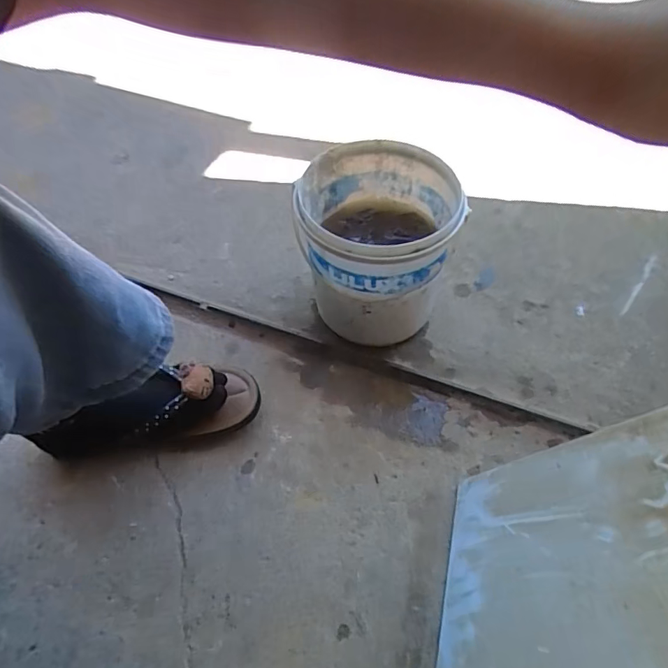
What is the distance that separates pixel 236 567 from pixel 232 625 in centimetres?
5.1

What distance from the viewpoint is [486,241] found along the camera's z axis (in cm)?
73.9

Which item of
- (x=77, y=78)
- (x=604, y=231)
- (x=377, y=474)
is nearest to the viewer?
(x=377, y=474)

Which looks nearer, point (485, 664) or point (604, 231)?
point (485, 664)

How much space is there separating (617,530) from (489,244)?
527 millimetres

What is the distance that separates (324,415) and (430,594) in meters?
0.226

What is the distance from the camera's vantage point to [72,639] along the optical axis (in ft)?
1.455

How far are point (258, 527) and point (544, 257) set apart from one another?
22.37 inches

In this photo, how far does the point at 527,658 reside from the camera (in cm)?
31.2

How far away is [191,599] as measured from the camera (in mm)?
456

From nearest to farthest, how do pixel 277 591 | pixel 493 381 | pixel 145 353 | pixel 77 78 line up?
pixel 145 353 → pixel 277 591 → pixel 493 381 → pixel 77 78

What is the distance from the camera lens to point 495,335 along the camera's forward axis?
0.625 meters

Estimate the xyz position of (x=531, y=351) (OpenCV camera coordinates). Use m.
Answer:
(0.270, 0.025, 0.609)

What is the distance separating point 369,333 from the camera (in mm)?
586

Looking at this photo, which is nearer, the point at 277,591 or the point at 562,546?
the point at 562,546

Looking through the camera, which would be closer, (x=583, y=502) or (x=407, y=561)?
(x=583, y=502)

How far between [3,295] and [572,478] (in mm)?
401

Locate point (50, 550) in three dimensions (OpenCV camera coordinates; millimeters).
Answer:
(-296, 228, 495)

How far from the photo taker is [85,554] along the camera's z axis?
0.488m

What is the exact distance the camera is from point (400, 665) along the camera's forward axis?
0.410 m

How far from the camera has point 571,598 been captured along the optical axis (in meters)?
0.301

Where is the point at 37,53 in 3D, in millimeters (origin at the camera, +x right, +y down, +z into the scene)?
(-638, -606, 1065)

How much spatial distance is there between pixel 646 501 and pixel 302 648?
0.331m
